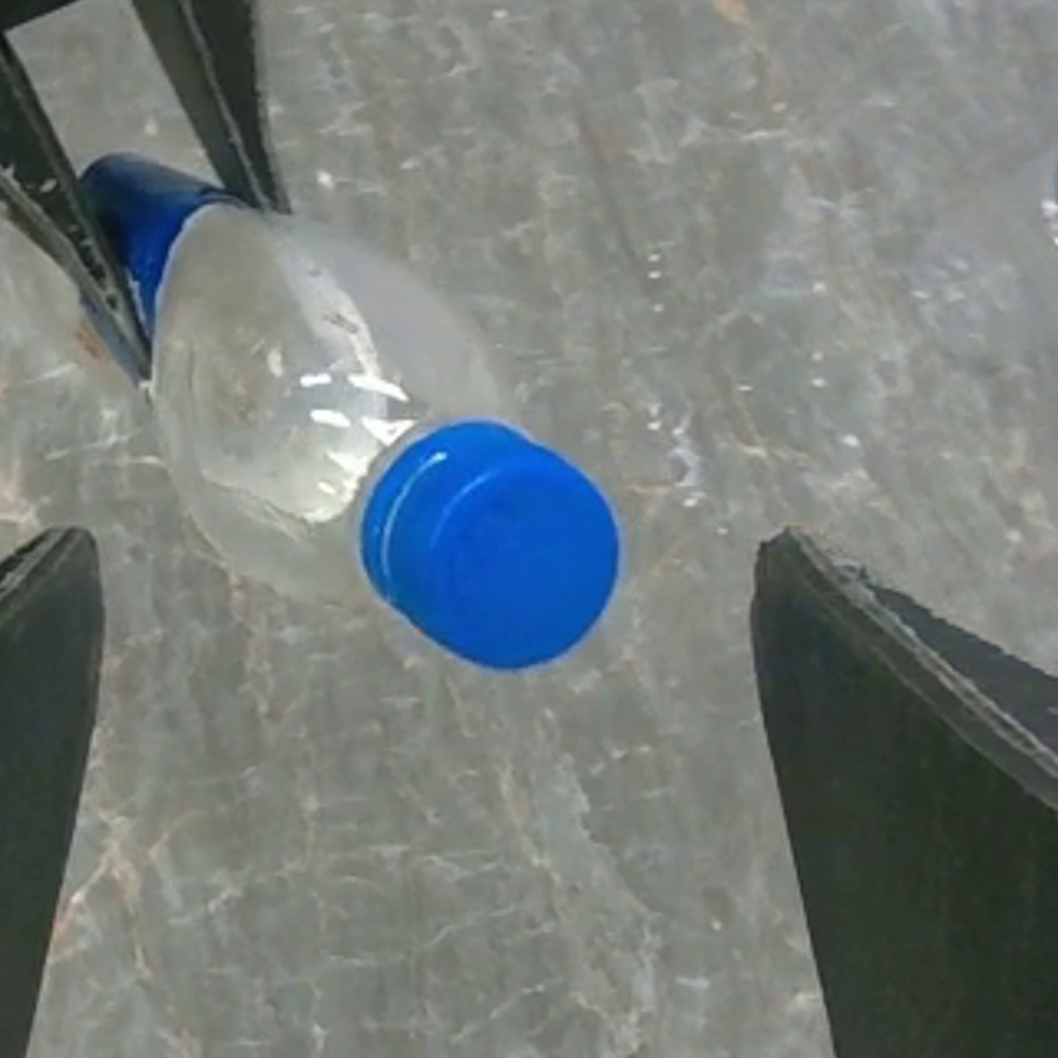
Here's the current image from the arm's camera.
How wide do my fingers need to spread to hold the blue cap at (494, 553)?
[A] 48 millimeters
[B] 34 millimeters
B
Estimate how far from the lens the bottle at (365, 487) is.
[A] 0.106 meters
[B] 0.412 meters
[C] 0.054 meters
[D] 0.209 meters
D
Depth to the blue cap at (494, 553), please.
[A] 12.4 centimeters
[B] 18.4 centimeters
B
